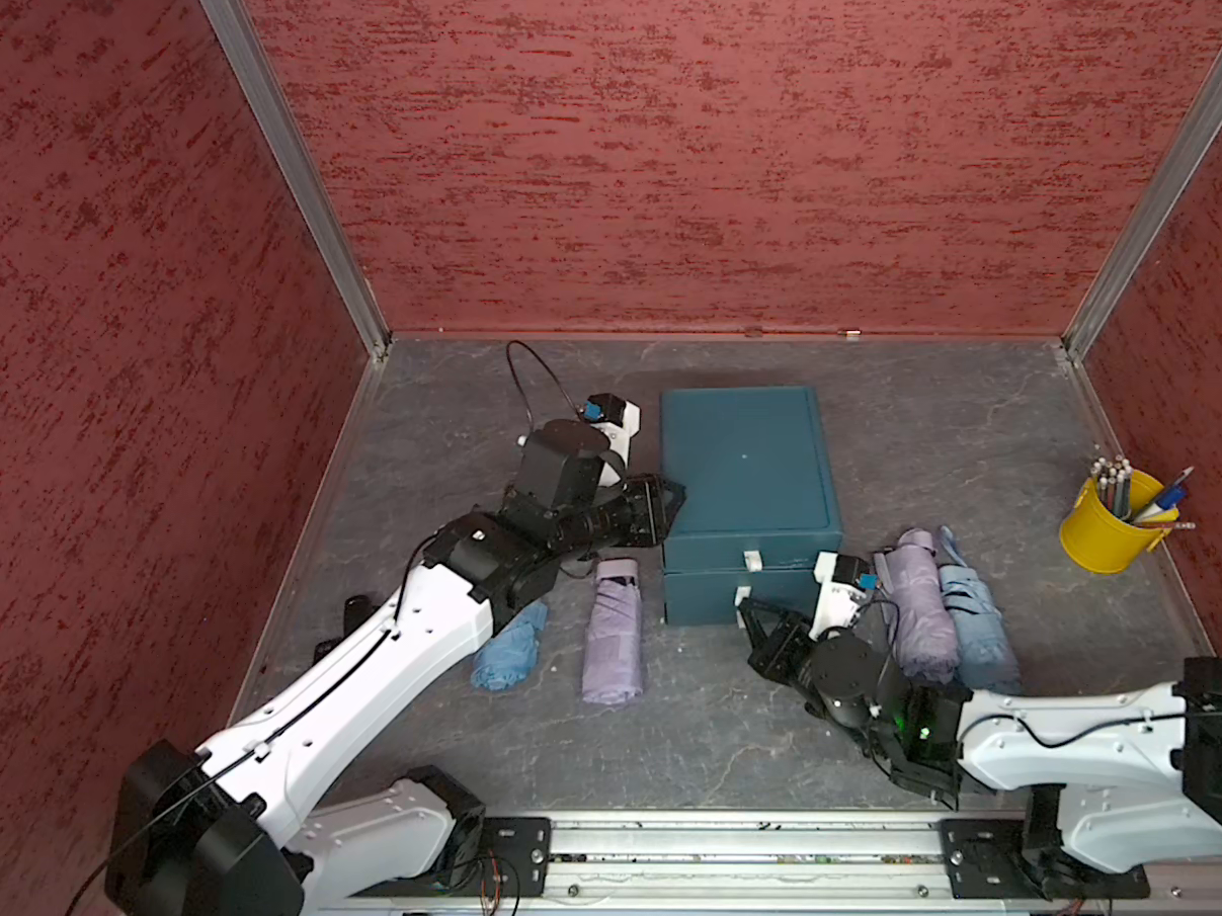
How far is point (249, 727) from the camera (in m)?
0.432
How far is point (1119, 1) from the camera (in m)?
0.855
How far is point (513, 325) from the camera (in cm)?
125.6
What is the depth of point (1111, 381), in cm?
119.5
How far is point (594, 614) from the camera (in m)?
0.902
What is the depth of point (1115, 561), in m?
0.968
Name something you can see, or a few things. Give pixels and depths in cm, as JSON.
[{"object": "yellow pen cup", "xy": [1101, 539], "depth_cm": 92.1}, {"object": "pens in cup", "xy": [1115, 476], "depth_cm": 85.5}]
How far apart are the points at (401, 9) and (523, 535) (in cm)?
66.5
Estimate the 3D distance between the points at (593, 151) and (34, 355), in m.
0.644
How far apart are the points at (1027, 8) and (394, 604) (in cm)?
91.9
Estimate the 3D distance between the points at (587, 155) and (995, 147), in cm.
55.7
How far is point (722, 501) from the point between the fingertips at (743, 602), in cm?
12.4
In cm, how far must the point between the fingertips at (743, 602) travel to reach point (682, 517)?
13.1
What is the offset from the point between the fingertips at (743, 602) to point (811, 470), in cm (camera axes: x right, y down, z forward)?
7.4, -14.7, -0.4
